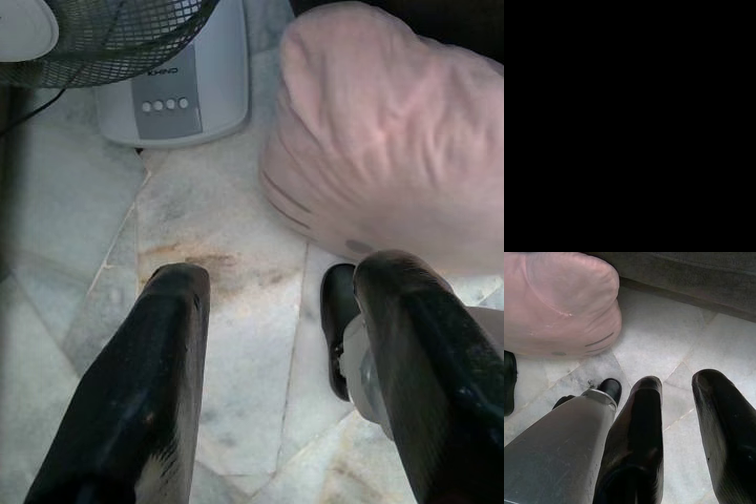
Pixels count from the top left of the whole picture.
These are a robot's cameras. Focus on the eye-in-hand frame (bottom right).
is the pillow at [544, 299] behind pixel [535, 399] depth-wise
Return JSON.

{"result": false}

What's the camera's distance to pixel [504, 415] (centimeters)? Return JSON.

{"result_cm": 62.8}

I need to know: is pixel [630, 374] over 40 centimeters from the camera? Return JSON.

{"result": true}

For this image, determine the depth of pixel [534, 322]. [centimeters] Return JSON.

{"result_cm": 38.3}

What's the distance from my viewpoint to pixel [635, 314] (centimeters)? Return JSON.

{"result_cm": 61.5}

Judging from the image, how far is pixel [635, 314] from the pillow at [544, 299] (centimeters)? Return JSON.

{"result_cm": 31.7}

